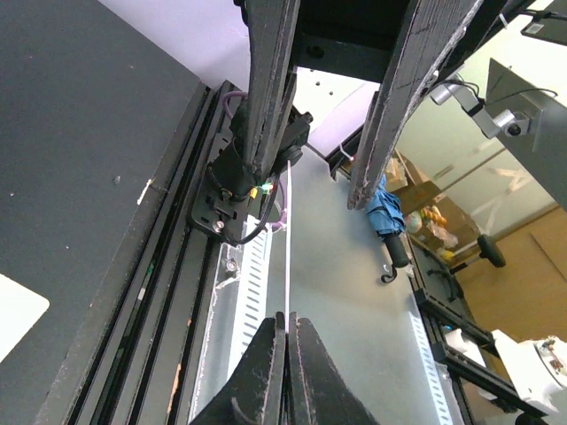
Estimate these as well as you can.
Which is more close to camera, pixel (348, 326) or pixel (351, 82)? pixel (351, 82)
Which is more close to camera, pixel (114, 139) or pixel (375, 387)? pixel (114, 139)
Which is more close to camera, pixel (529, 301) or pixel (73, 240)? pixel (73, 240)
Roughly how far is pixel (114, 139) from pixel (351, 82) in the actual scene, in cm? 27.5
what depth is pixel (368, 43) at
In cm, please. 14.3
